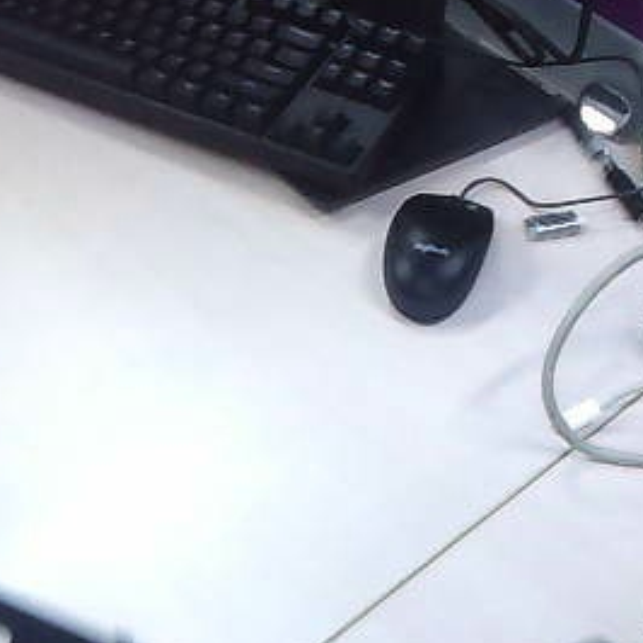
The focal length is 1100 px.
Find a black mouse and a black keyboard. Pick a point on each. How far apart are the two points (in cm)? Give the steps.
Black mouse: at (438, 235), depth ≈ 65.3 cm
Black keyboard: at (276, 78), depth ≈ 71.8 cm
Gap in the image plane ≈ 15.6 cm
Depth gap = 71.8 − 65.3 = 6.5 cm
Straight-line distance = √(gap in the image plane² + depth gap²) = √(15.6² + 6.5²) = 16.9 cm
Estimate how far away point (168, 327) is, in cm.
63.5
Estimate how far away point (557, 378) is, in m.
0.64
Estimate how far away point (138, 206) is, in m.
0.70
